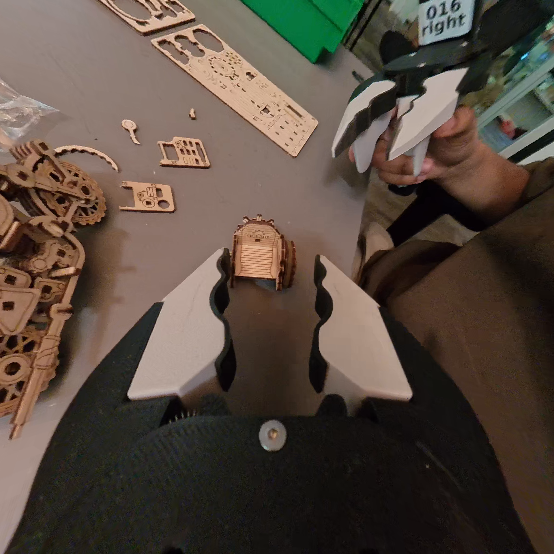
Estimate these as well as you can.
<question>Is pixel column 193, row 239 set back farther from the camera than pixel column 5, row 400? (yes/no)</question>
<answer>Yes.</answer>
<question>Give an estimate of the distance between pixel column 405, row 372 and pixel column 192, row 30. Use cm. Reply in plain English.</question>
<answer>Somewhere around 36.4 cm.</answer>
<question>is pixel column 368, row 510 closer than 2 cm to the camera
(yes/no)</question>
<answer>No.</answer>
